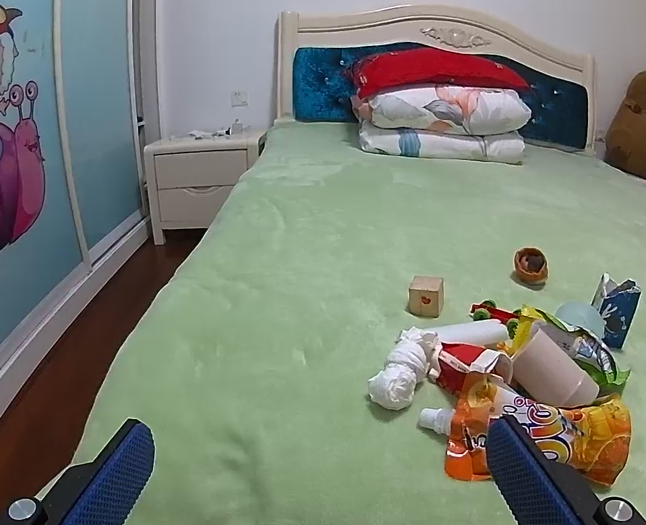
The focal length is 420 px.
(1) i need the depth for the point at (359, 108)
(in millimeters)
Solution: About 1511 mm.
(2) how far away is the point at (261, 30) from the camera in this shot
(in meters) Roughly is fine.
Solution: About 1.89 m.
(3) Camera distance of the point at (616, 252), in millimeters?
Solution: About 690 mm.
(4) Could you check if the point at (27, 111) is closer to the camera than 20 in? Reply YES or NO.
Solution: NO.
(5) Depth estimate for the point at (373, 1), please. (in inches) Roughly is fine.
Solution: About 72 in.
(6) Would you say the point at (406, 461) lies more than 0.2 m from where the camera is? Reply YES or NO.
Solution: YES.
